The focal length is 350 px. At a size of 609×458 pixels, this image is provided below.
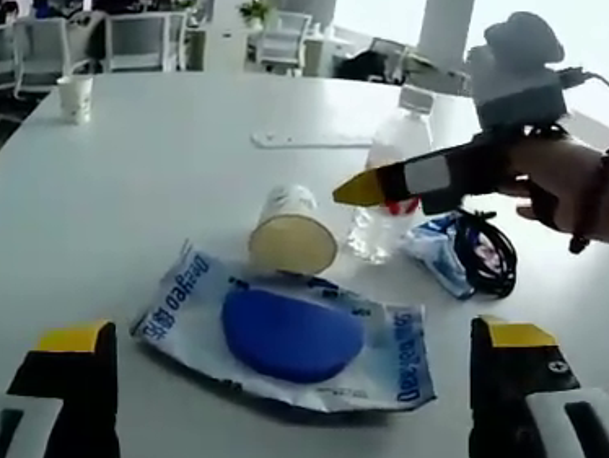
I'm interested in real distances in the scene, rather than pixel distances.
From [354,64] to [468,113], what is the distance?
5.749 feet

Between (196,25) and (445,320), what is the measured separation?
3.13 metres

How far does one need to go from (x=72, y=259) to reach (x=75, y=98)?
1.265 ft

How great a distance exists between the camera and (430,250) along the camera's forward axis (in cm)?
35.0

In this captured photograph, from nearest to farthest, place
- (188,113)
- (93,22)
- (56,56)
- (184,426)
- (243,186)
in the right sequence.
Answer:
(184,426) → (243,186) → (188,113) → (56,56) → (93,22)

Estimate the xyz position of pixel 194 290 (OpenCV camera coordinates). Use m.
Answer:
(-0.086, 0.051, 0.262)

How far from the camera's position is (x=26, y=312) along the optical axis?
207 millimetres

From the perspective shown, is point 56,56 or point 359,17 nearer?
point 56,56

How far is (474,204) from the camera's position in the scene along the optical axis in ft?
1.68

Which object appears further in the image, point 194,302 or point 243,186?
point 243,186

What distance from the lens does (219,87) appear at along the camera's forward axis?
815 millimetres

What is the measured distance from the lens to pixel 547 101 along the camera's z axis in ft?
0.56

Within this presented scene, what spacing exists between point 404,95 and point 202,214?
24.1 cm

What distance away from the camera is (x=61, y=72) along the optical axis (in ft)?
5.34

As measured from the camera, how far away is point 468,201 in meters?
0.52

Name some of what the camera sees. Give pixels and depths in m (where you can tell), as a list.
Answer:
- bottle [375,232]: 0.323 m
- white-and-blue wrapper [388,369]: 0.236 m
- black cable [469,248]
- flat white strip [313,139]: 0.613 m
- blue disc [290,330]: 0.252 m
- paper cup [293,229]: 0.285 m

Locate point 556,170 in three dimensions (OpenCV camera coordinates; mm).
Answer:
(155, -29, 169)

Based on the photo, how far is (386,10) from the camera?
3.19 metres
